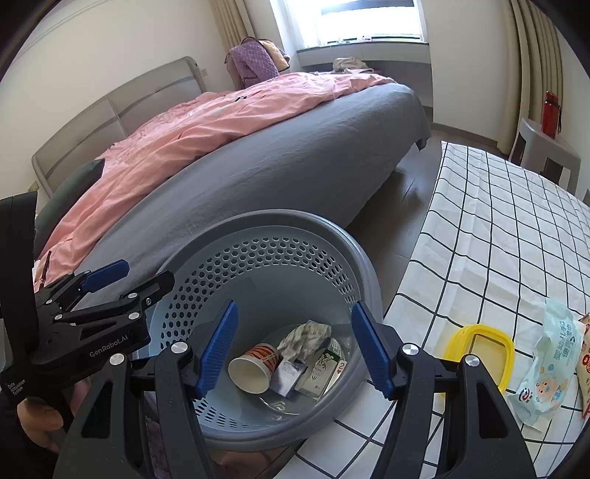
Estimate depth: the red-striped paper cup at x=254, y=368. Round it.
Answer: 12 in
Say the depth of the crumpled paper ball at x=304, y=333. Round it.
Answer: 15 in
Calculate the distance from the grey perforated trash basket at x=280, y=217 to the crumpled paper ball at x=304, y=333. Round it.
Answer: 9 in
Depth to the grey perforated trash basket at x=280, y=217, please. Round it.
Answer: 11 in
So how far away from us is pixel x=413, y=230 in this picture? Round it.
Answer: 33 in
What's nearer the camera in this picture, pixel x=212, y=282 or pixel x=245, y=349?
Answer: pixel x=212, y=282
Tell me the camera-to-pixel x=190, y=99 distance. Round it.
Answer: 67 in
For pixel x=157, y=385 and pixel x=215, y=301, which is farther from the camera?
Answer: pixel x=215, y=301
